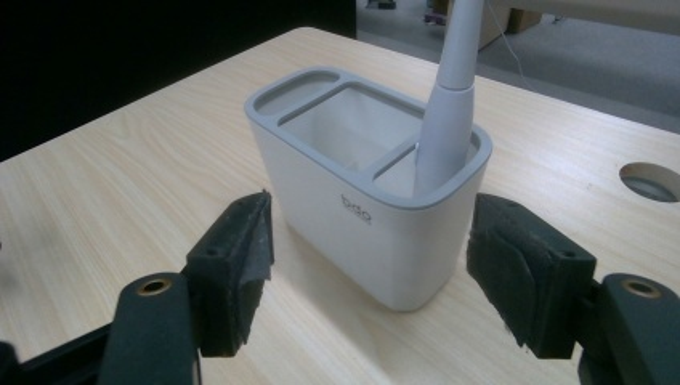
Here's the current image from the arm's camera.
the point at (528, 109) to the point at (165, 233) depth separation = 8.1 cm
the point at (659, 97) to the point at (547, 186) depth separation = 106.0 cm
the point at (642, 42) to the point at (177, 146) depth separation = 126.8 cm
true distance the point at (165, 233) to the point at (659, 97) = 181.5 cm
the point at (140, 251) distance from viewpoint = 29.4 cm
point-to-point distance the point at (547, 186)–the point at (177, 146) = 38.0 cm
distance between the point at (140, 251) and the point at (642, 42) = 225.5 cm
